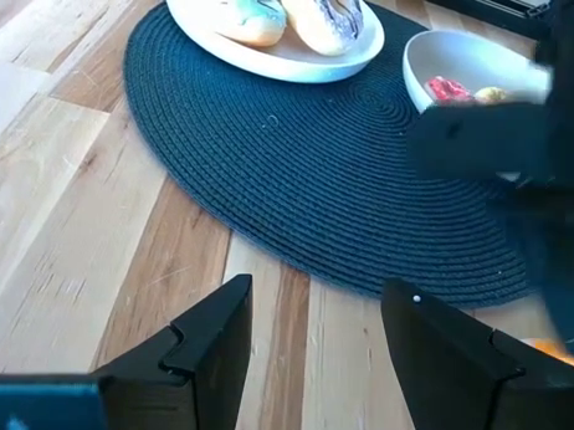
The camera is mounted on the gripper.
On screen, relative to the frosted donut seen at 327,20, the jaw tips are lower.
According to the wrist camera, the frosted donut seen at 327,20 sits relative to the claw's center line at 103 mm up.
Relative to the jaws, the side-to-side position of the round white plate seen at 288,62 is 12 mm to the left.
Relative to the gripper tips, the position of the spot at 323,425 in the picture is lower.
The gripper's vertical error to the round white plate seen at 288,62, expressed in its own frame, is 68 mm up.
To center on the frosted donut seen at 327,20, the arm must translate right.
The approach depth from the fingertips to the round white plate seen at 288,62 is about 219 mm.
